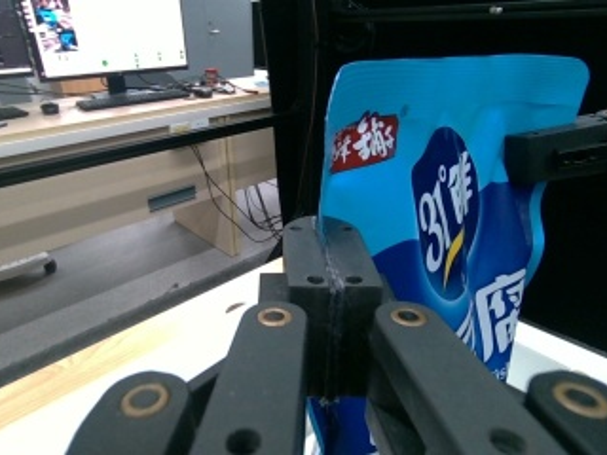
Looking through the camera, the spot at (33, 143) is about 1.17 meters away.
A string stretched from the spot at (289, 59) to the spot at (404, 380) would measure 1.52 meters.
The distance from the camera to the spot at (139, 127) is 1.40 meters.
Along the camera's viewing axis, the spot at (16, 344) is 1.39 meters out.
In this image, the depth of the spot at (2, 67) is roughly 1.39 meters.
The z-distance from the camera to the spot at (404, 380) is 0.06 meters.
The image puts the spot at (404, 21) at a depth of 1.36 meters.
